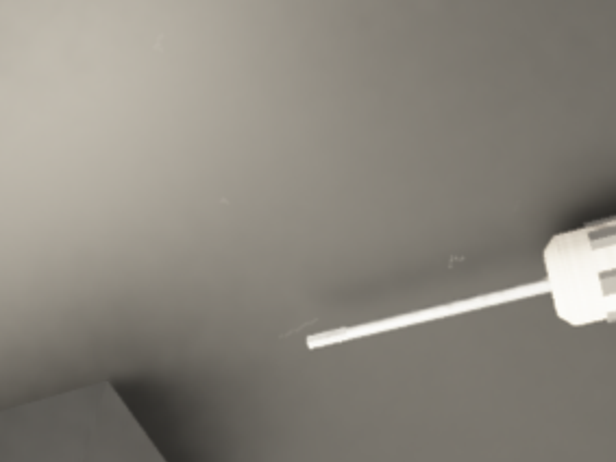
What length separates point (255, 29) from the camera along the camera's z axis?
207 millimetres

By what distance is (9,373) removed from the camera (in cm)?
26.5

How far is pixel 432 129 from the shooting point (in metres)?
0.218

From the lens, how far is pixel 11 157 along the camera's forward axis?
0.227 m

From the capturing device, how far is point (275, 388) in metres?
0.263

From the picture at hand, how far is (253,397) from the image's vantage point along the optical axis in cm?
26.5

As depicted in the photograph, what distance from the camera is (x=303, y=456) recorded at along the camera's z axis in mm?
277

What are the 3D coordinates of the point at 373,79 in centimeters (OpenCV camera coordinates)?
(1.4, -3.1, 21.2)

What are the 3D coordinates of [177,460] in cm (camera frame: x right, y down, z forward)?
(-3.8, 6.6, 28.0)

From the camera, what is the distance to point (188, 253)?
9.43 inches

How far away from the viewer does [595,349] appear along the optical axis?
24.9 cm
